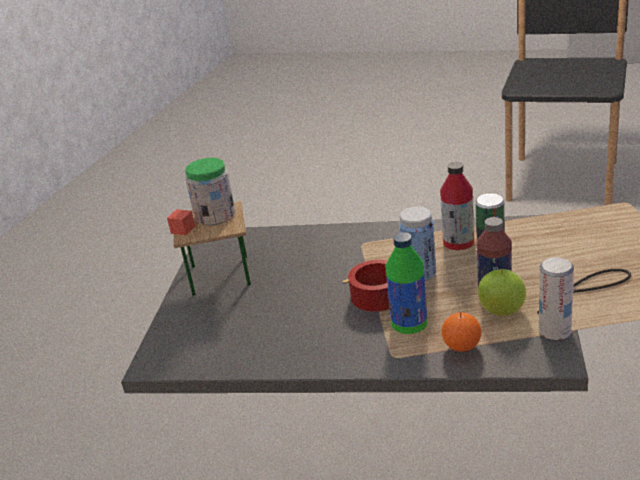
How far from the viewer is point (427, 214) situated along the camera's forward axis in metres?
1.48

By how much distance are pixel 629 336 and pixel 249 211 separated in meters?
1.67

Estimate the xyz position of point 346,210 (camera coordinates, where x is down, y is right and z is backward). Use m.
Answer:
(-0.124, 0.111, -3.385)

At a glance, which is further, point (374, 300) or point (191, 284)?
point (191, 284)

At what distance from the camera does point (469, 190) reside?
155.6 cm

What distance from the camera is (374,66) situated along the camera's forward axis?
193.50 inches

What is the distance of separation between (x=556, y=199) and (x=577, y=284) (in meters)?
1.87

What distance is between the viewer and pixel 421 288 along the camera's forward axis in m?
1.36

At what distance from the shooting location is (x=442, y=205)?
5.186ft

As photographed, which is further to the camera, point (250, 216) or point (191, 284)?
point (250, 216)

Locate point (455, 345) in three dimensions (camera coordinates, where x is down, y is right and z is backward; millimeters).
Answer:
(171, 220, -1314)

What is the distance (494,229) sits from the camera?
1.41m

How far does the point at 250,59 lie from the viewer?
5347 millimetres

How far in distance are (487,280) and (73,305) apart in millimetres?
2034

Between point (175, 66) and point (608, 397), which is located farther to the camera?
point (175, 66)

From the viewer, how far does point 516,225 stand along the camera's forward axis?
5.457 ft

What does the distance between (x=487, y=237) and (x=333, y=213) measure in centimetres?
197.6

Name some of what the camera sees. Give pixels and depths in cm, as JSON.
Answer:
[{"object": "jar", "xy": [210, 191], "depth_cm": 152.0}]
